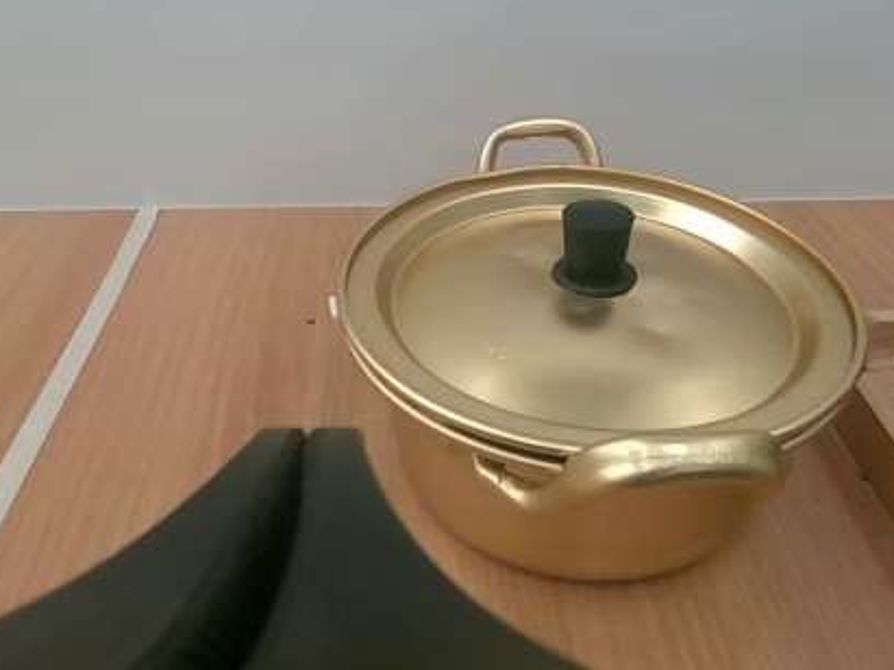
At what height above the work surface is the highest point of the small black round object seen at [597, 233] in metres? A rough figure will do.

It reaches 0.10 m.

